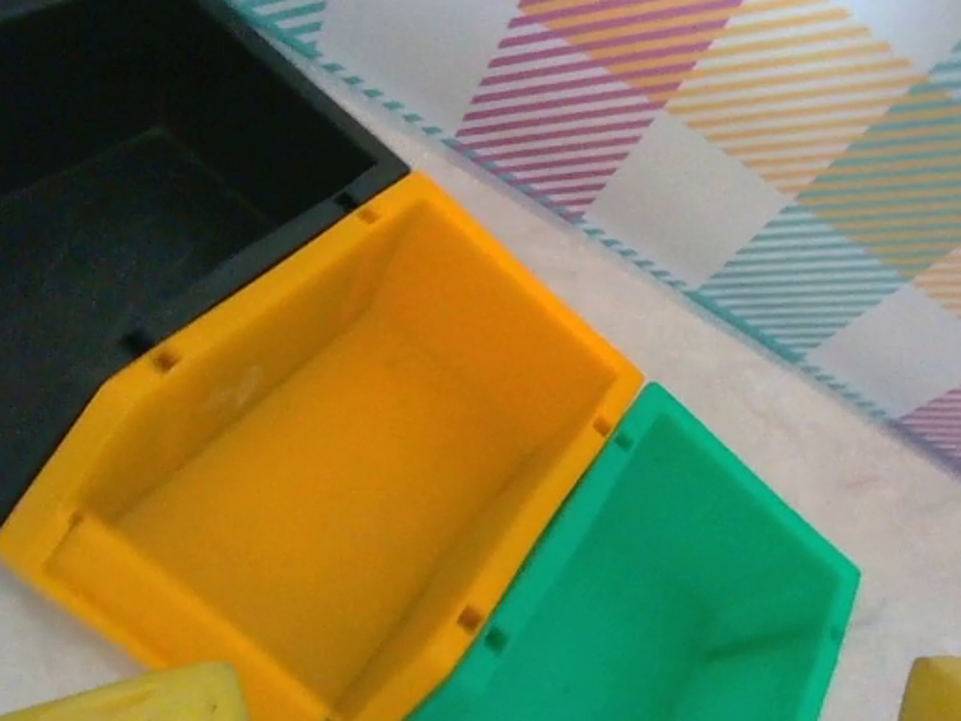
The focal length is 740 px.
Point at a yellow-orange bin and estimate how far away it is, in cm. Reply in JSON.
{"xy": [305, 497], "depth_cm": 28.3}
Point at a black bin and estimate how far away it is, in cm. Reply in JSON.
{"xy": [163, 157], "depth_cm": 31.6}
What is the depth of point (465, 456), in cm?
32.4
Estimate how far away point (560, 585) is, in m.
0.32
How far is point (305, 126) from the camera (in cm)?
27.9
